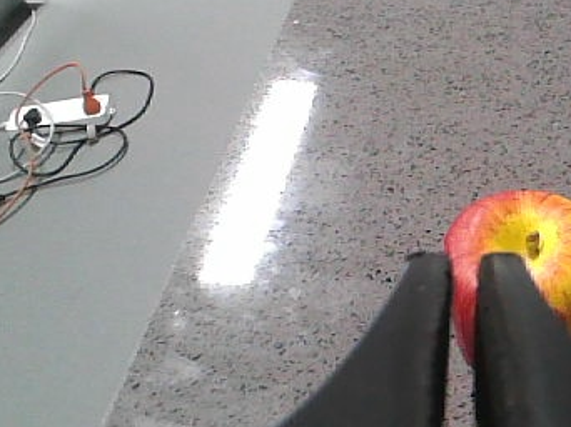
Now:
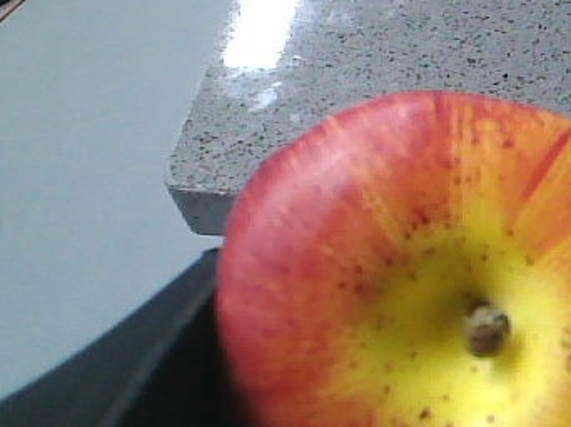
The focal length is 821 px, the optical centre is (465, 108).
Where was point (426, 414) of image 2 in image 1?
out of view
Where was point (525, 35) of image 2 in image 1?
hidden
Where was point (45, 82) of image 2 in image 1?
out of view
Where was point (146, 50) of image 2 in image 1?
[107, 285]
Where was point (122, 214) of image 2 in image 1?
out of view
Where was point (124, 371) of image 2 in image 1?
on the gripper
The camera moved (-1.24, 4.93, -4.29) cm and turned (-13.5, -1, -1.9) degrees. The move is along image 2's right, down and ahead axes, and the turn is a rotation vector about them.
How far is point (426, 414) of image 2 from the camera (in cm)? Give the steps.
Same point in image 1: out of view, so can't triangulate
Depth ≈ 9.4 cm
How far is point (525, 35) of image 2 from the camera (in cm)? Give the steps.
Same point in image 1: hidden, so can't triangulate
Depth ≈ 40.3 cm
